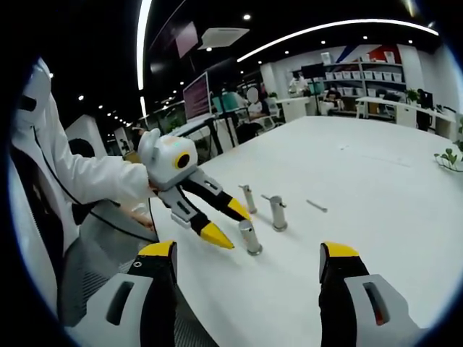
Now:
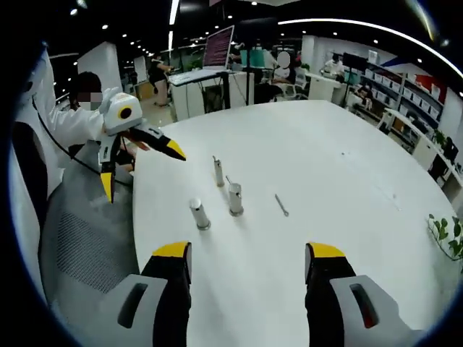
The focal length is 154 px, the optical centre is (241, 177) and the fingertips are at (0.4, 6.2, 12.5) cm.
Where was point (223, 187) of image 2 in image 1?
[257, 212]
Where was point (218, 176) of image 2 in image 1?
[250, 202]
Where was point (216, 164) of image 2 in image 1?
[246, 190]
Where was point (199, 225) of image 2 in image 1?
[251, 251]
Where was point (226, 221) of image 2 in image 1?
[276, 238]
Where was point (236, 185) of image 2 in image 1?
[275, 197]
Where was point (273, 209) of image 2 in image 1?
[312, 211]
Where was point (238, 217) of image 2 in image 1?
[284, 231]
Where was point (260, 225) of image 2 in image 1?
[308, 229]
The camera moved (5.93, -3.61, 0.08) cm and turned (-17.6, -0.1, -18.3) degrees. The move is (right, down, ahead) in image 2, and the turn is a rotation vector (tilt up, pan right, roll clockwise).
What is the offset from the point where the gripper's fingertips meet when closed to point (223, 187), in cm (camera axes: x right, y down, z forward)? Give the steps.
Match in image 1: (257, 212)
Lens distortion: small
Corrected for the turn = (257, 212) rotated by (17.6, 0.1, 18.3) degrees = (253, 168)
Disparity in x = 253 - 223 = 30 px
Pixels from centre = 253 - 241 = 12 px
Depth = (focal length × move right - pixels from centre × move ahead) / disparity = (154 × 5.93 - 12 × 0.08) / 30 = (913.22 - 0.96) / 30 = 912.26 / 30 = 30.4 cm
Right of the camera ≈ -3.4 cm
Down from the camera ≈ 2.1 cm
Offset = (right, down, depth) - fingertips = (-3.4, 2.1, 30.4) - (0.4, 6.2, 12.5) = (-3.8, -4.1, 17.9) cm
Between the fingers? no
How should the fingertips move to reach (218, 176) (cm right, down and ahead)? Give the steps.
Match in image 1: (250, 202)
Lens distortion: small
Corrected for the turn = (250, 202) rotated by (17.6, 0.1, 18.3) degrees = (249, 157)
Disparity in x = 249 - 218 = 31 px
Pixels from centre = 249 - 241 = 8 px
Depth = (focal length × move right - pixels from centre × move ahead) / disparity = (154 × 5.93 - 8 × 0.08) / 31 = (913.22 - 0.64) / 31 = 912.58 / 31 = 29.4 cm
Right of the camera = (x - centre x) × depth / focal length = (218 - 241) × 29.4 / 154 = -4.4 cm
Down from the camera = (y - centre y) × depth / focal length = (176 - 177) × 29.4 / 154 = -0.2 cm
Offset = (right, down, depth) - fingertips = (-4.4, -0.2, 29.4) - (0.4, 6.2, 12.5) = (-4.8, -6.4, 16.9) cm
Between the fingers? no
